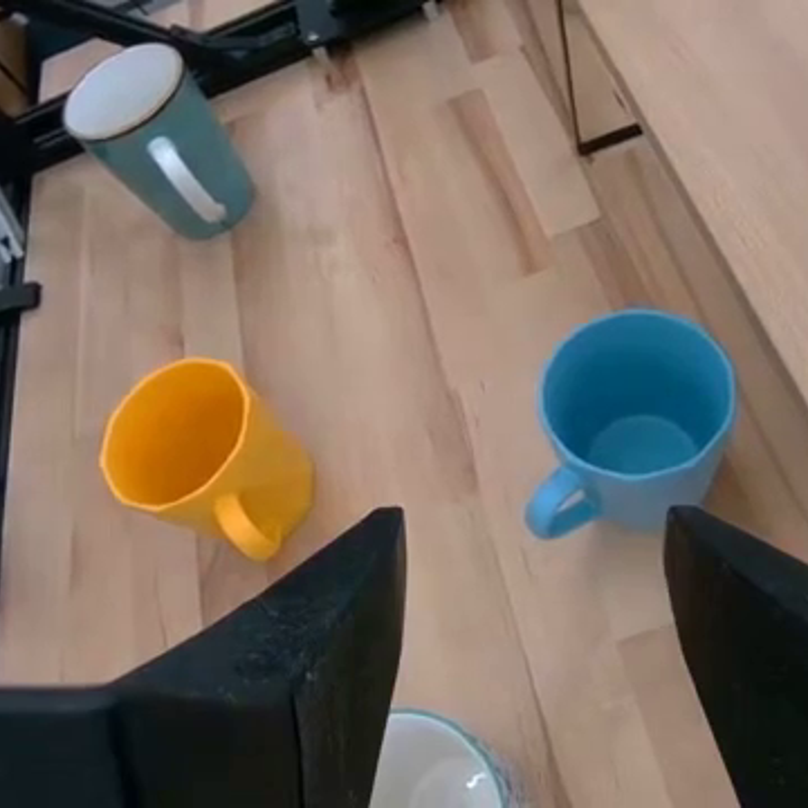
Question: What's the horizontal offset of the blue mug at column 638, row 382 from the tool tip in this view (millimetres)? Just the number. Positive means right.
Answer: 77

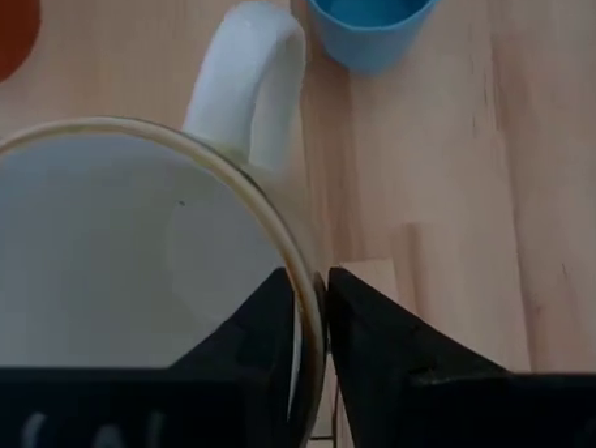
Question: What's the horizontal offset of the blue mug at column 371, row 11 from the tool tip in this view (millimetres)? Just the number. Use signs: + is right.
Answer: 60

